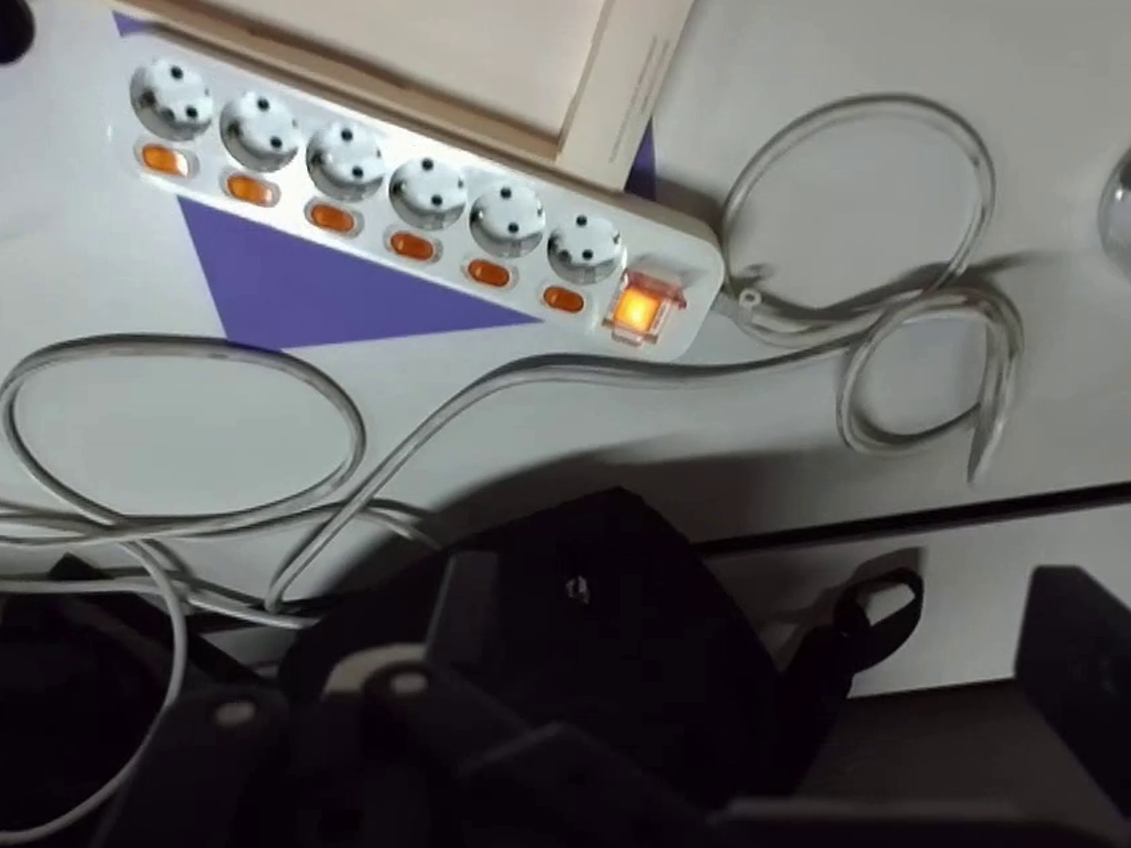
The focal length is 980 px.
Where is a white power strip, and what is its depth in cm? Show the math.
Location: (592, 261)
Opposite edges: (116, 94), (709, 306)
Apparent size = sqrt((709 - 116)**2 + (306 - 94)**2) = 630 px
True size ~ 30.8 cm
Depth = focal length * true size / apparent size = 980 * 30.8 / 630 = 47.9 cm
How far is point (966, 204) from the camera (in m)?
0.533
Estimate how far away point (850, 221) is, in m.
0.539
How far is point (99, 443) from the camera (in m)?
0.616
